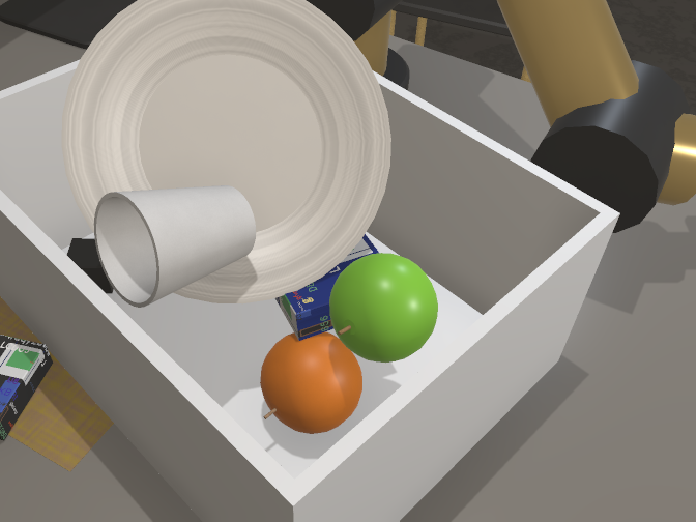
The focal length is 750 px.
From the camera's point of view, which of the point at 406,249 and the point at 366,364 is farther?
the point at 406,249

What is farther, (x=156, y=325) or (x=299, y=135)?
(x=156, y=325)

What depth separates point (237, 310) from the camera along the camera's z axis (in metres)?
0.648

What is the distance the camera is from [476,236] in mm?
609

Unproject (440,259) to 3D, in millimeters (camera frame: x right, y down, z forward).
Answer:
(82, -1, 660)

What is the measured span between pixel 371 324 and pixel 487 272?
7.38 inches

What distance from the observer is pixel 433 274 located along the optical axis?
0.679 m

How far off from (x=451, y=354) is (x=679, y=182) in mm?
312

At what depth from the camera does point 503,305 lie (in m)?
0.445

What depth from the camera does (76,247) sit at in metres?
0.644

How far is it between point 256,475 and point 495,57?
95.82 inches

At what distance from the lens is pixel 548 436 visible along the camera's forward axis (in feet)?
1.900

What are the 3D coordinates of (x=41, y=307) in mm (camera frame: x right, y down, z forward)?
(-222, 33, 544)

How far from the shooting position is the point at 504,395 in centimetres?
55.2

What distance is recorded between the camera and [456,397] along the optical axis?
0.457 m

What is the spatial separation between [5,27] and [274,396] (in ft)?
2.275

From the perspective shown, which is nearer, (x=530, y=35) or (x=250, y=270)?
(x=250, y=270)
